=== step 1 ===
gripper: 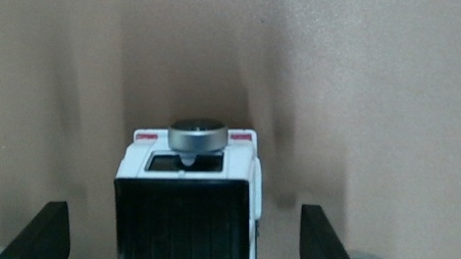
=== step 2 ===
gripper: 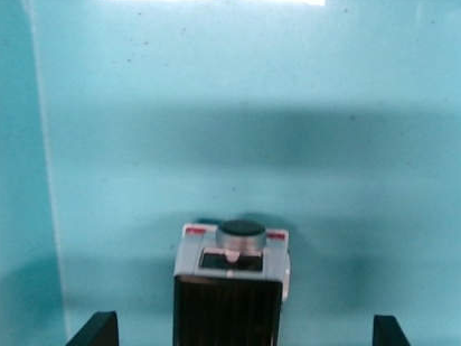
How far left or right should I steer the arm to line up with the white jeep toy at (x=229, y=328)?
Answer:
0.9 cm left
